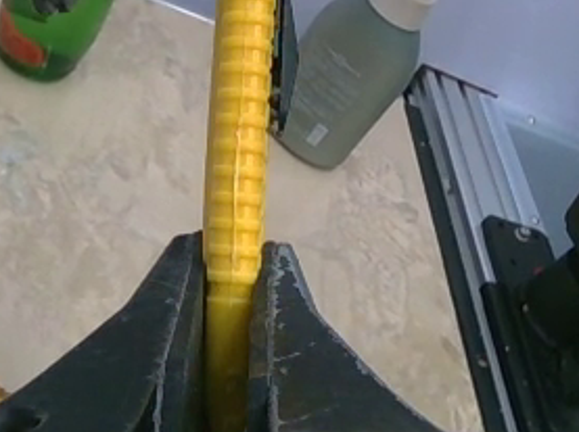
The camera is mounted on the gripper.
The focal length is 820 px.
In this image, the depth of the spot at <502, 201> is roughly 757 mm.
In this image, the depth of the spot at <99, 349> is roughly 94 mm.
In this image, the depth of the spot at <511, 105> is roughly 875 mm.
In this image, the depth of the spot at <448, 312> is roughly 634 mm.
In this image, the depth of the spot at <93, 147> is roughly 549 mm.
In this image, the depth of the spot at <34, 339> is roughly 445 mm.
